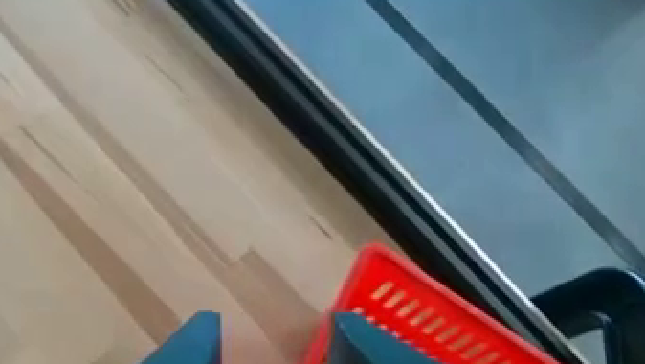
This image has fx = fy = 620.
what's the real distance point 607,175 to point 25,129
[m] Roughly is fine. Around 1.9 m.
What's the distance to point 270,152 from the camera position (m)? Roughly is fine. Around 0.3 m.
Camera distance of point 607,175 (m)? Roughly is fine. Around 2.0 m.
